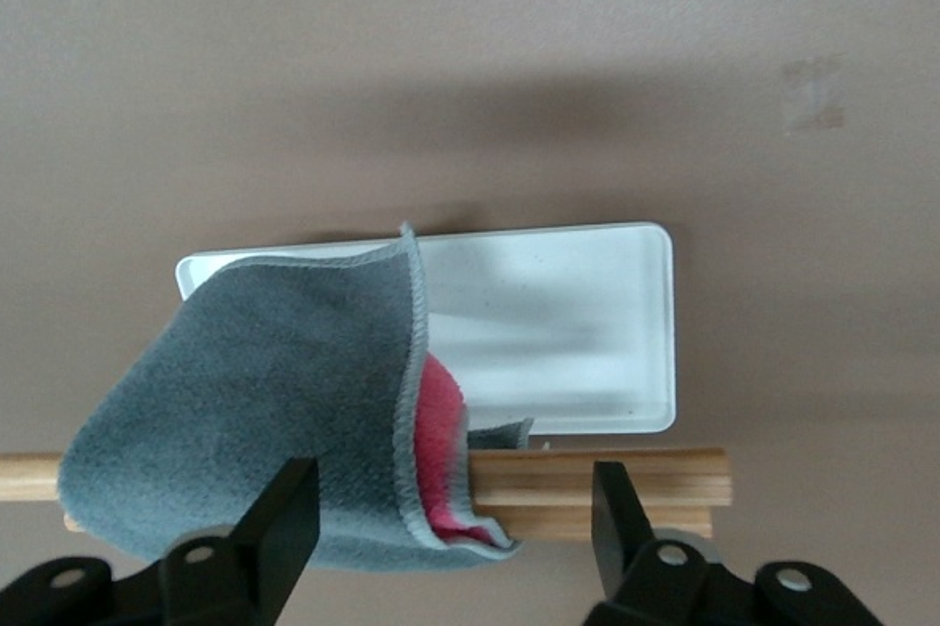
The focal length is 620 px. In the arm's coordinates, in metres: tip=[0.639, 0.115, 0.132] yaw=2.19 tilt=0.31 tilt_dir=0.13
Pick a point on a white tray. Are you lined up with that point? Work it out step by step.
White tray: pixel (550, 319)
Going straight down, the gripper lands at: (459, 469)
Gap right in the image ≈ 0.017 m
Gap up in the image ≈ -0.021 m (as if seen from straight overhead; perspective puts the point's pixel above the landing spot)
Image right, in the arm's axes = (cos(yaw), sin(yaw)) = (cos(2.19), sin(2.19)) = (-0.580, 0.814)
Image up, in the arm's axes = (-sin(yaw), cos(yaw)) = (-0.814, -0.580)
Move = gap right · image right + gap up · image up = 0.017 · (-0.580, 0.814) + (-0.021) · (-0.814, -0.580) = (0.007, 0.026) m
Target = tip + move = (0.639, 0.115) + (0.007, 0.026) = (0.646, 0.141) m
Length of the move = √(0.007² + 0.026²) = 0.027 m
Lined up (within 0.02 m)? 0.027 ≥ 0.02, so no
